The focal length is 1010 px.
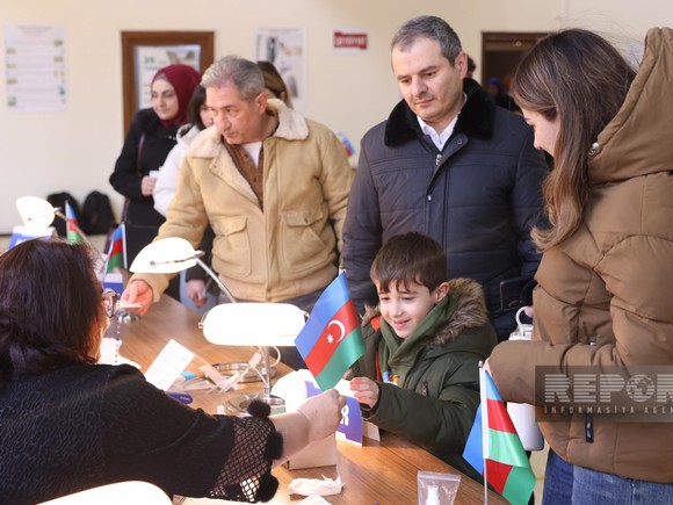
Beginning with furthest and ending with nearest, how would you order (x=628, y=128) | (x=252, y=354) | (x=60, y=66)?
(x=60, y=66), (x=252, y=354), (x=628, y=128)

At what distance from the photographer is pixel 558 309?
1855 millimetres

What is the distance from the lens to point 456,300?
2.60 meters

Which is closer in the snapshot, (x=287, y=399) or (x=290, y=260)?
(x=287, y=399)

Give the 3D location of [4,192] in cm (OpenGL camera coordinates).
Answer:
(-358, 65, -1070)

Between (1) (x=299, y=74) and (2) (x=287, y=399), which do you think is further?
(1) (x=299, y=74)

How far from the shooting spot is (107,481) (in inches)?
67.3

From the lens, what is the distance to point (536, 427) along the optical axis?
6.98ft

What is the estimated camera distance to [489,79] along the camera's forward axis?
43.3 ft

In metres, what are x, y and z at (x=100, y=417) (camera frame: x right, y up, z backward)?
(-0.40, -0.28, -1.69)

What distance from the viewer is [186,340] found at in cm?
359

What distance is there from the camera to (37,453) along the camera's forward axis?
168 cm

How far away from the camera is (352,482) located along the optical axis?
7.16 ft

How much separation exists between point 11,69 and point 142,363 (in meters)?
8.16

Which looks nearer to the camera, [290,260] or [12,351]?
[12,351]

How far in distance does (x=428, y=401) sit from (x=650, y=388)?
68 centimetres

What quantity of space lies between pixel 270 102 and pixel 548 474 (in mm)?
1956

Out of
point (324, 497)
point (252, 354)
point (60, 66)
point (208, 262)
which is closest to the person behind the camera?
point (324, 497)

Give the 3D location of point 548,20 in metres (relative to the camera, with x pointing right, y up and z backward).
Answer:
(2.64, 2.90, -12.72)

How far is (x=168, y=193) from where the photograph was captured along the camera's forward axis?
4754 mm

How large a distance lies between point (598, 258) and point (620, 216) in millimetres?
81

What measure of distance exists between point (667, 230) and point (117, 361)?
184 centimetres

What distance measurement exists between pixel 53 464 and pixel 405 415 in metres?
0.90
